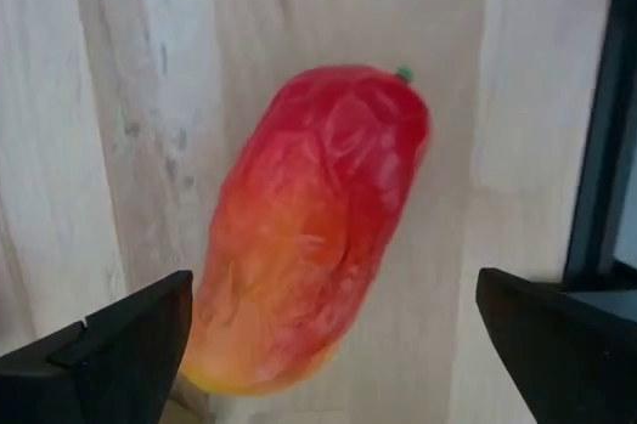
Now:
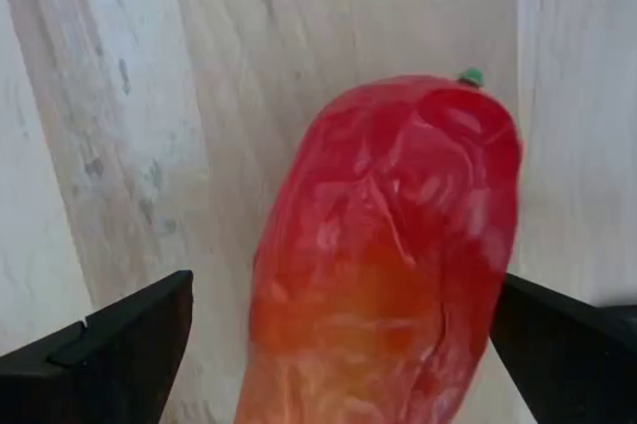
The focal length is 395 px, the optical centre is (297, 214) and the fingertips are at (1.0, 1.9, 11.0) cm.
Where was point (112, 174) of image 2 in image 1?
[146, 135]
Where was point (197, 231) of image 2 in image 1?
[210, 188]
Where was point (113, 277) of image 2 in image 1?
[138, 220]
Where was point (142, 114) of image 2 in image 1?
[176, 91]
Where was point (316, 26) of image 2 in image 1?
[321, 24]
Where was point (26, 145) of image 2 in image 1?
[78, 106]
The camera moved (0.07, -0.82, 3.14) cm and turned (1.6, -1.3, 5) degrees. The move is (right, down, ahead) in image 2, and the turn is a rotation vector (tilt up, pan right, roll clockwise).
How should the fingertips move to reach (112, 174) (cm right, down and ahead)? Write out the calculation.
Match in image 1: (146, 135)
Lens distortion: small
With the camera's turn undone = (146, 135) rotated by (-1.6, 1.3, -5) degrees = (151, 160)
Shift in x = 151 - 112 = 39 px
Pixels from centre = 151 - 297 = -146 px
Depth = (focal length * move right - pixels from centre * move ahead) / shift = (395 * 0.07 - (-146) * 3.14) / 39 = (27.65 - (-458.44)) / 39 = 486.09 / 39 = 12.5 cm
Right of the camera = (x - centre x) * depth / focal length = (112 - 297) * 12.5 / 395 = -5.9 cm
Down from the camera = (y - centre y) * depth / focal length = (174 - 214) * 12.5 / 395 = -1.3 cm
Offset = (right, down, depth) - fingertips = (-5.9, -1.3, 12.5) - (1.0, 1.9, 11.0) = (-6.9, -3.2, 1.5) cm
Would the fingertips close on that exact spot? no
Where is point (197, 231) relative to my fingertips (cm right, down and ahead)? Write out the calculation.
Match in image 1: (210, 188)
Lens distortion: small
With the camera's turn undone = (210, 188) rotated by (-1.6, 1.3, -5) degrees = (218, 206)
Shift in y = 206 - 231 = -25 px
Pixels from centre = 206 - 214 = -8 px
Depth = (focal length * move down - pixels from centre * move ahead) / shift = (395 * (-0.82) - (-8) * 3.14) / (-25) = (-323.9 - (-25.12)) / (-25) = -298.78 / (-25) = 12.0 cm
Right of the camera = (x - centre x) * depth / focal length = (197 - 297) * 12.0 / 395 = -3.0 cm
Down from the camera = (y - centre y) * depth / focal length = (231 - 214) * 12.0 / 395 = 0.5 cm
Offset = (right, down, depth) - fingertips = (-3.0, 0.5, 12.0) - (1.0, 1.9, 11.0) = (-4.0, -1.4, 1.0) cm
Would the fingertips close on that exact spot? maybe
